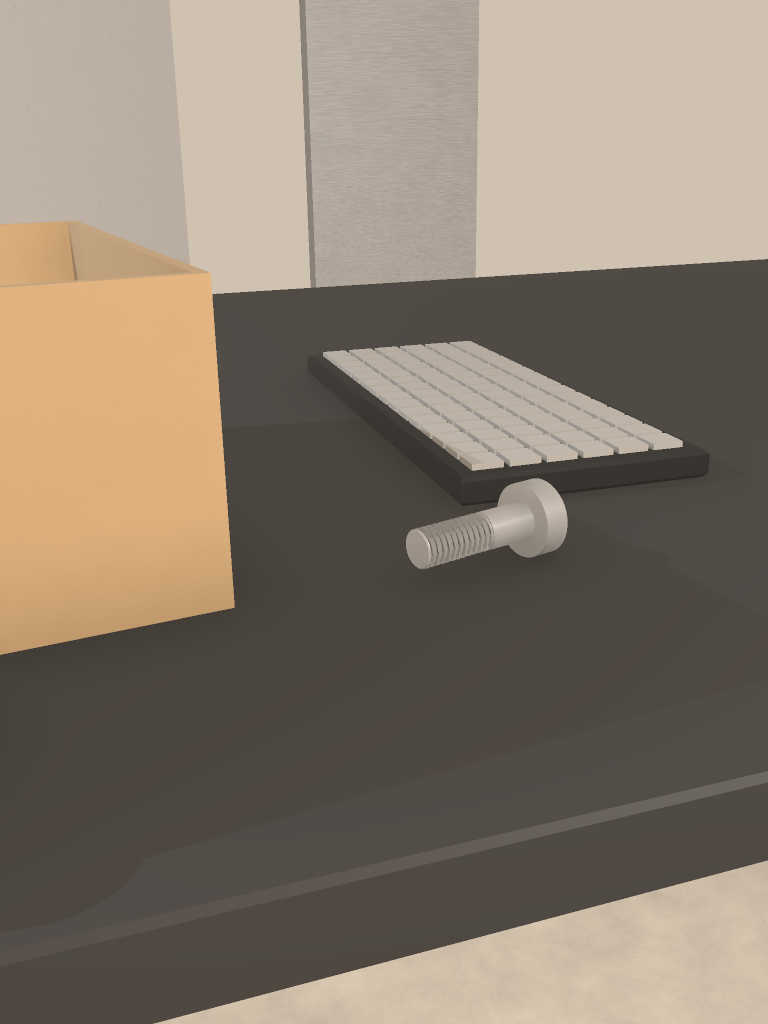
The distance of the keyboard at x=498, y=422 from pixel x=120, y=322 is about 26.2cm.
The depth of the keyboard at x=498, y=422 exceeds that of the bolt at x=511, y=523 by 14.6cm.
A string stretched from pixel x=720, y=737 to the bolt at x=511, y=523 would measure 13.3cm.
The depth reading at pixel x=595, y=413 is 56.6cm.
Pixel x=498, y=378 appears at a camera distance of 64.9cm.
